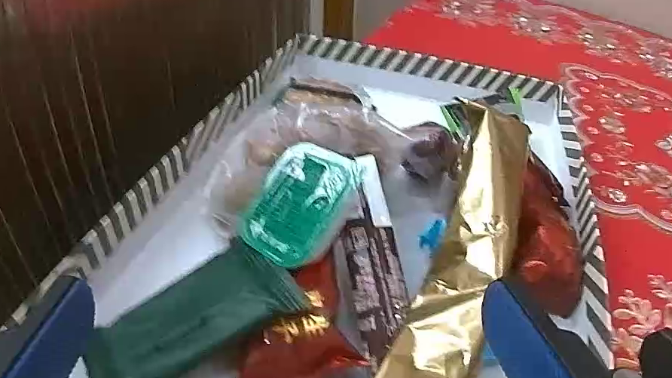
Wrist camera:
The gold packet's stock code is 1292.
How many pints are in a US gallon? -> There are 8 pints in a US gallon.
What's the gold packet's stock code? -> 1292
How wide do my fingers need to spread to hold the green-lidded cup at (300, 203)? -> 4.0cm
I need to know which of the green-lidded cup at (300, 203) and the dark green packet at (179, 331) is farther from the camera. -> The green-lidded cup
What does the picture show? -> A gripper's blue-padded fingers reach over a white tray with striped edges, holding packets in gold, green, red and brown.
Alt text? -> A striped-edge tray of assorted wrapped items on a red patterned cloth.
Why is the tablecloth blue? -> It isn't blue; the tablecloth is red with a pale decorative pattern.
